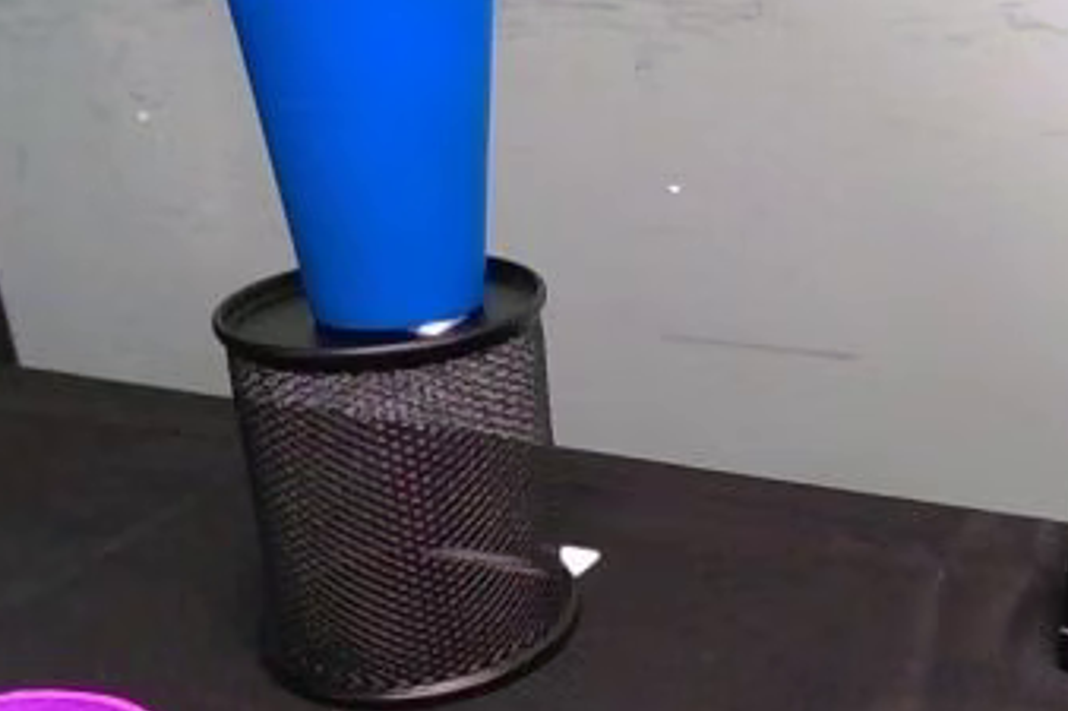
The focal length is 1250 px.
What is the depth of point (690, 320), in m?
0.746
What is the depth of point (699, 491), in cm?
43.7
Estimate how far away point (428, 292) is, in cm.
30.3
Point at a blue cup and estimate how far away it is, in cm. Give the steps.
Location: (364, 64)
Edges: (270, 153), (488, 148)
Span in pixels = √((488 - 270)² + (153 - 148)²) = 218 px
Actual span ≈ 5.1 cm
Distance = focal length · actual span / span in pixels = 1250 · 5.1 / 218 = 29.2 cm
